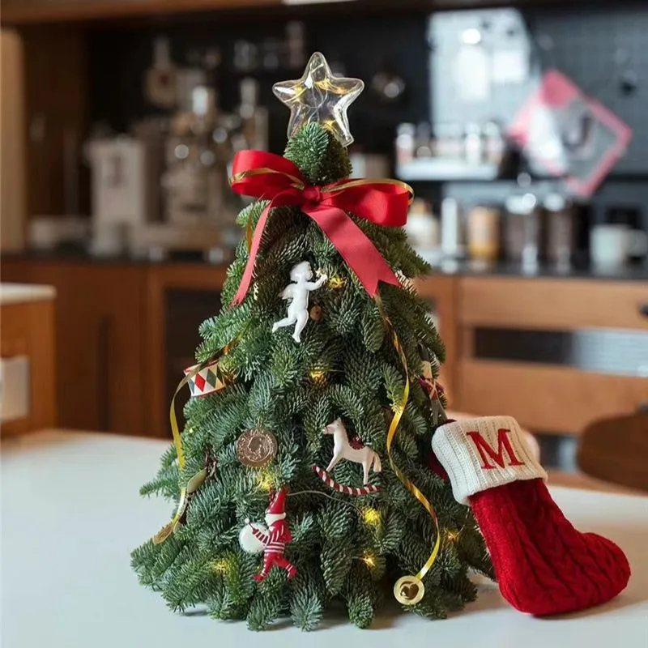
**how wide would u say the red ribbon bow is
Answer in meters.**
0.16

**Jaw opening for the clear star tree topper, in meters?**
0.08

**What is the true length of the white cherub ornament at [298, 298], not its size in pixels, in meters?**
0.07

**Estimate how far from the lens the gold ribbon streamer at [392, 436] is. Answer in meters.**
1.52

